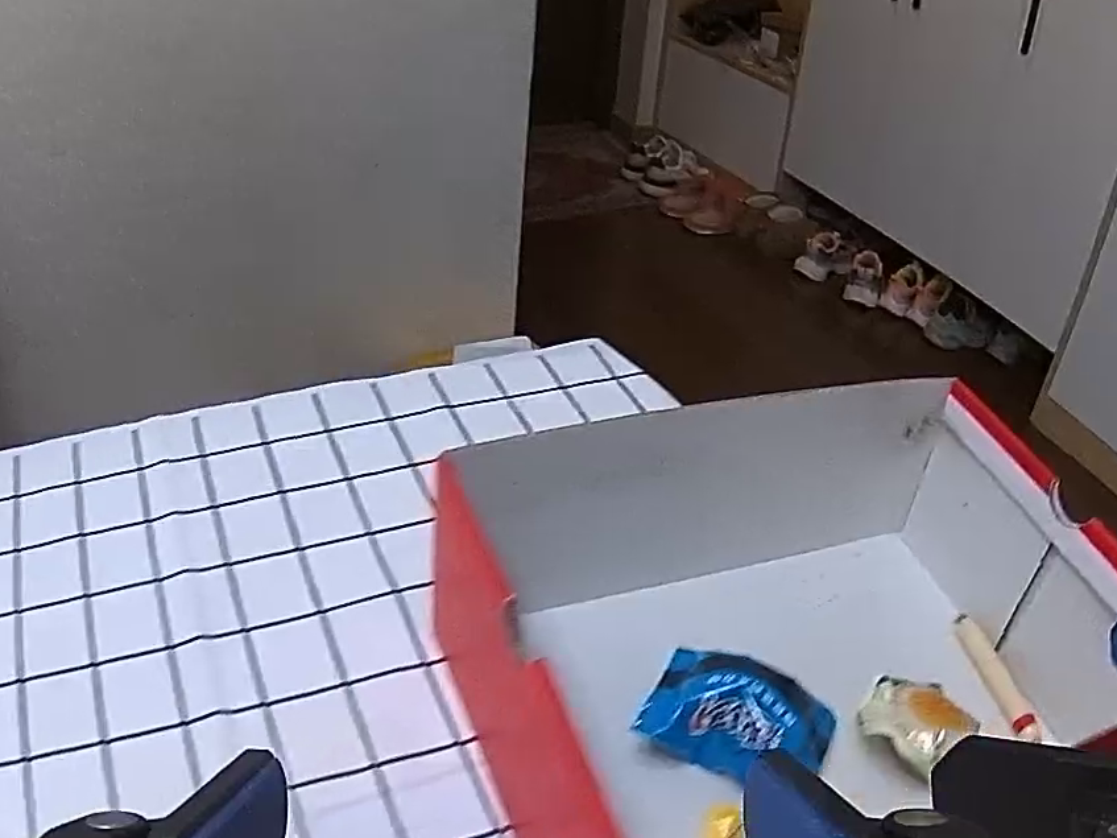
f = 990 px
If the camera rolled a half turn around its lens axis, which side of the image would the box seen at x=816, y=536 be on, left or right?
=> left
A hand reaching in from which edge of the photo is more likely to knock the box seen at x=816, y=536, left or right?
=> right
